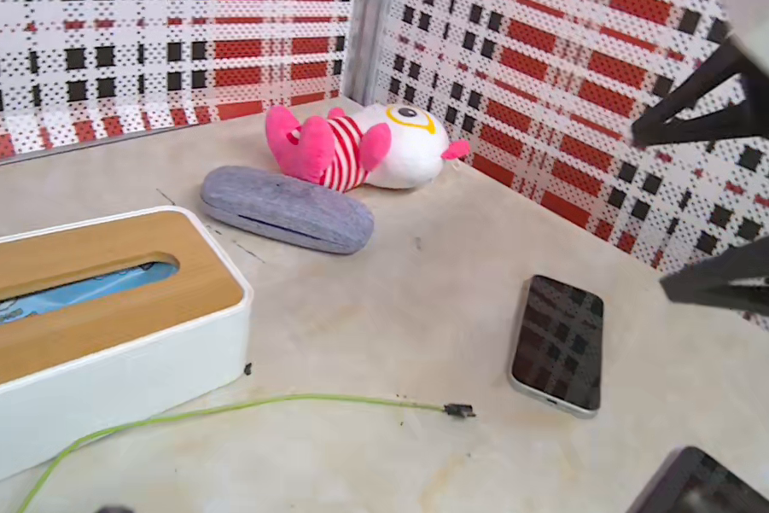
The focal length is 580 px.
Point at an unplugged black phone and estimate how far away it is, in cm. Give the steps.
Position in the image: (561, 320)
Endpoints: (515, 337), (601, 354)
Apparent size = √((601 − 515)² + (354 − 337)²) = 88 px
Physical size ≈ 7.3 cm
Depth = focal length × physical size / apparent size = 580 × 7.3 / 88 = 48.1 cm
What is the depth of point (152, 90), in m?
0.675
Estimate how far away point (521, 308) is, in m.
0.522
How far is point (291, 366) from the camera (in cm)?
40.8
